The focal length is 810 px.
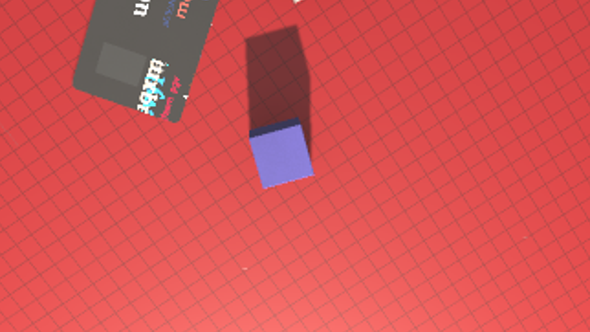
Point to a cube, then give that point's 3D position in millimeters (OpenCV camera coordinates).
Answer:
[281,153], at (-6, -6, 374)

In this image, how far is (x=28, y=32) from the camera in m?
0.38

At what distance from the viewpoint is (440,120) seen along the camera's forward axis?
0.40 m

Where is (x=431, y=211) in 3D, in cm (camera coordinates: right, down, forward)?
(6.9, 2.3, 40.8)

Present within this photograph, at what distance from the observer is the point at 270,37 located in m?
0.39

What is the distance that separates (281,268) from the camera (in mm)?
411

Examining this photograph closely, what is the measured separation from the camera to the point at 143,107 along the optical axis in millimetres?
392

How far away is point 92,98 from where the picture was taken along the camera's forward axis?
391 millimetres

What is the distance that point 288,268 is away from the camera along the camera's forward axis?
0.41 metres

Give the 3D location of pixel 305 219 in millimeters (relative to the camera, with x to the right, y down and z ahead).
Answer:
(5, 27, 406)

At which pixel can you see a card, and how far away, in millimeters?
(151, 17), 384 millimeters

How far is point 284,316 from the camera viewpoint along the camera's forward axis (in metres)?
0.42
